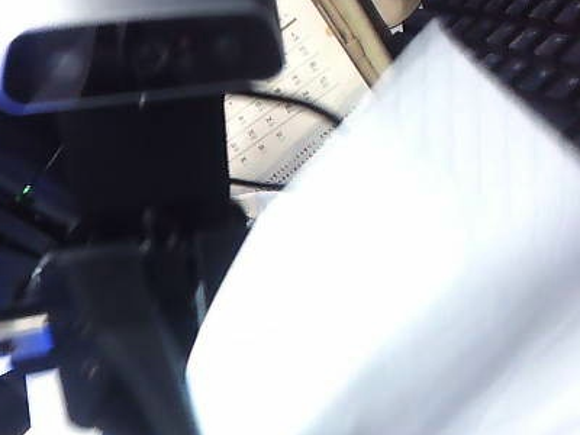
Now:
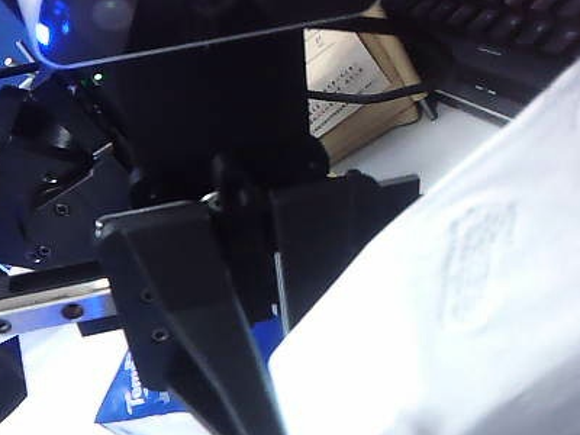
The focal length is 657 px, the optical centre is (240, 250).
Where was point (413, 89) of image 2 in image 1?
hidden
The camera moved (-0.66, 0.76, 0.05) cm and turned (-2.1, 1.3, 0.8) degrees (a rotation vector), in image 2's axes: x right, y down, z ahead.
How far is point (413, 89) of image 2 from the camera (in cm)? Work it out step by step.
In image 1: hidden, so can't triangulate
Estimated depth ~ 37.3 cm
